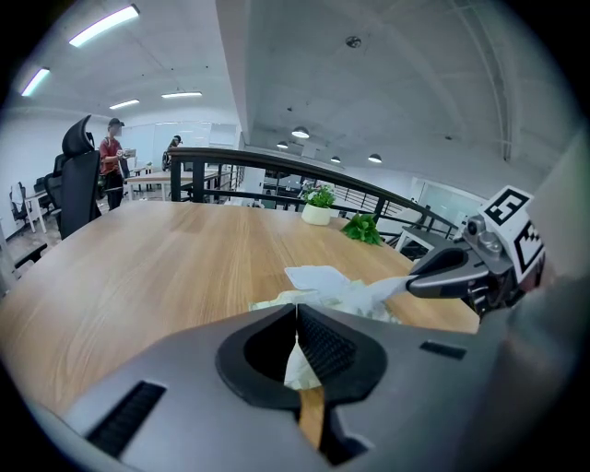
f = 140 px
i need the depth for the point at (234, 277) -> 234 mm
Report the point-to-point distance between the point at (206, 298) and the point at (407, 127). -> 5316 mm
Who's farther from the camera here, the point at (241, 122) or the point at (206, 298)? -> the point at (241, 122)
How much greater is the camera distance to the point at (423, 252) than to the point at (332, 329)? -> 2096 mm
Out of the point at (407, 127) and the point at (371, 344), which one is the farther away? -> the point at (407, 127)
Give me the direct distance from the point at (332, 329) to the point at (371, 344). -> 22 mm
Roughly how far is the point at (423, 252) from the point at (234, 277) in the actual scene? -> 3276 mm
